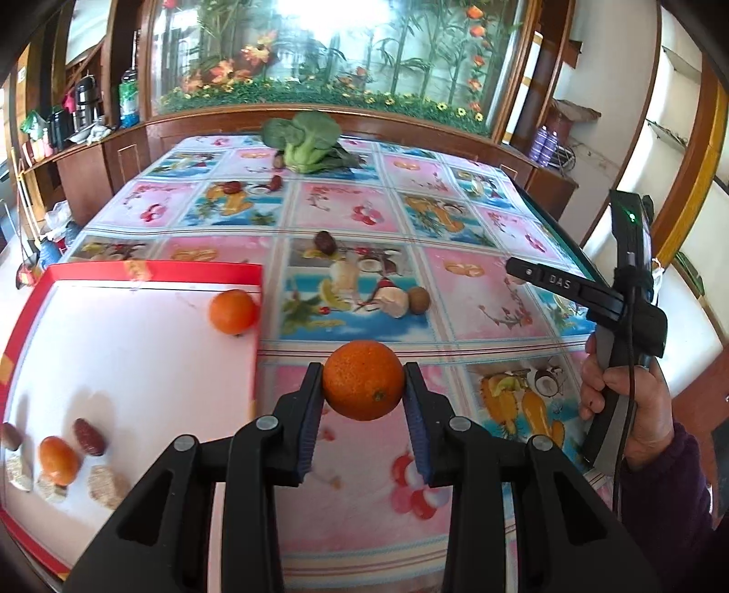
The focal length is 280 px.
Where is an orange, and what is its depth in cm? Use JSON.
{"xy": [363, 377], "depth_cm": 10.0}
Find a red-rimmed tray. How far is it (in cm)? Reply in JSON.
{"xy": [145, 353], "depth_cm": 16.0}
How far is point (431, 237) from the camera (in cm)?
33.1
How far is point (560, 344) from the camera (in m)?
0.247
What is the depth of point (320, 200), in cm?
35.1
